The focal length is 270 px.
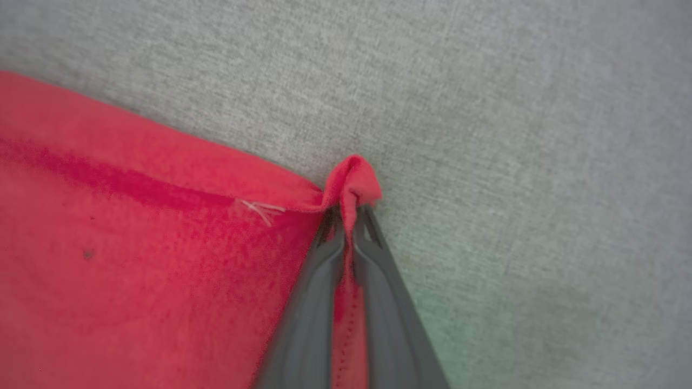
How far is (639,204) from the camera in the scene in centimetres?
10.9

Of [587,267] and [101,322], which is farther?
[587,267]

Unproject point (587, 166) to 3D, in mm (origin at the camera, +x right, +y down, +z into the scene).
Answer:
(100, -10, 106)

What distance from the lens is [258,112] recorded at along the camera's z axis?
9.0 centimetres

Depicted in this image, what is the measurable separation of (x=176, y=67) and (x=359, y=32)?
6.3 centimetres

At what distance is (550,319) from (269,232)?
11.7 cm

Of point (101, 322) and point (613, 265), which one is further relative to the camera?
point (613, 265)

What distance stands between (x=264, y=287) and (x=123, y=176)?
5.7 centimetres

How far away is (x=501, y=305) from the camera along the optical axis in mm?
102

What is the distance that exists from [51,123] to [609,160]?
0.20m

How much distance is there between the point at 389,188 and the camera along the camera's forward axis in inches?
3.76

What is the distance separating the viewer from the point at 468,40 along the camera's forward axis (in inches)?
3.89

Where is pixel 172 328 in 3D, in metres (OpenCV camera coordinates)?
(-0.058, 0.047, 0.087)

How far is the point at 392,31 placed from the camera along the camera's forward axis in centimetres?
9.5

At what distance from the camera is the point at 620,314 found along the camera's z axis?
0.11 metres

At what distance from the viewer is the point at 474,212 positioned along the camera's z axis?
0.10m

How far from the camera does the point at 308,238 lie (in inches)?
3.61

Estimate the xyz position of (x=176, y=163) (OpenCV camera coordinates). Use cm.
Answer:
(-5.3, -0.9, 8.3)

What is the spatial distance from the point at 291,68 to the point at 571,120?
0.367 ft

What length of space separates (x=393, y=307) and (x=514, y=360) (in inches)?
3.27

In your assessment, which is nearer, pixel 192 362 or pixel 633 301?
pixel 192 362
